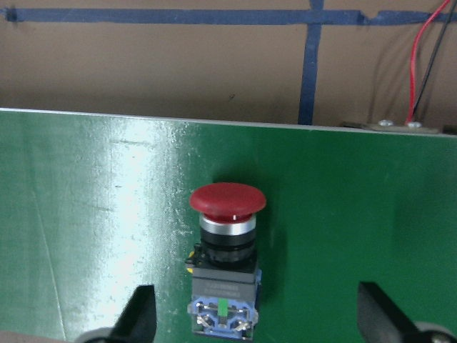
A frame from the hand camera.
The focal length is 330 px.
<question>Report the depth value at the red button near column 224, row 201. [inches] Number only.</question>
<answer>6.5</answer>
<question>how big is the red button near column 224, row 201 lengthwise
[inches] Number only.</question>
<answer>1.6</answer>
